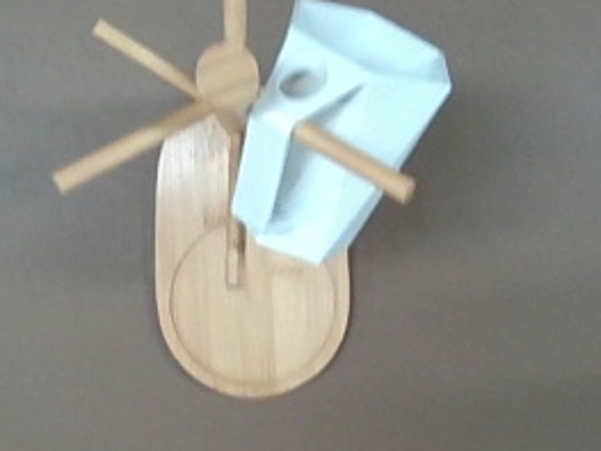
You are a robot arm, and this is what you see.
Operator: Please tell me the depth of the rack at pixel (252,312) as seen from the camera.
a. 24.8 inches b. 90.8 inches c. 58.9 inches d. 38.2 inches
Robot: a.
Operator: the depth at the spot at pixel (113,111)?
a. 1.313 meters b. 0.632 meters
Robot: b.
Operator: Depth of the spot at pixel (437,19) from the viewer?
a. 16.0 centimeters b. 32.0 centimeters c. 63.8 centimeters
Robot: c.
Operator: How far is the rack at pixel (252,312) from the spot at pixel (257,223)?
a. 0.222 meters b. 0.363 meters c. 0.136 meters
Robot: a.
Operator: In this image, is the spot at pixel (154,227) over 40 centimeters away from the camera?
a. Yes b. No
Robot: a.
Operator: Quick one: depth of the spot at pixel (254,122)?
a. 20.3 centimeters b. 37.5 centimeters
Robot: b.
